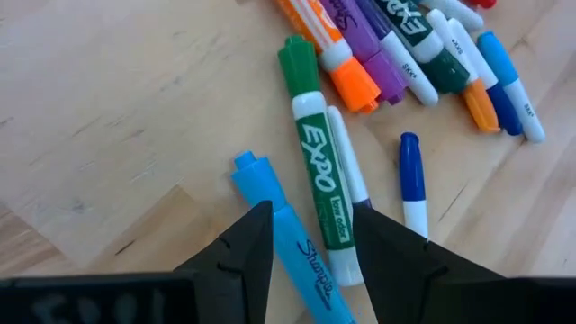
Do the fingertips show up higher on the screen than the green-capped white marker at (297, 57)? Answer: no
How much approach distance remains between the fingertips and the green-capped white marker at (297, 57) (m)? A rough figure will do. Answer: about 0.05 m
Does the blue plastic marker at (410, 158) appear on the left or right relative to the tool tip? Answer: right
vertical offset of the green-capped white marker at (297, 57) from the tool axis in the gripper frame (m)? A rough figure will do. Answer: up by 0.06 m
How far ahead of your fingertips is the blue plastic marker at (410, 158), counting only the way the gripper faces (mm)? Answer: about 57 mm
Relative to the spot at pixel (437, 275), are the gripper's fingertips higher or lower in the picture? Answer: higher
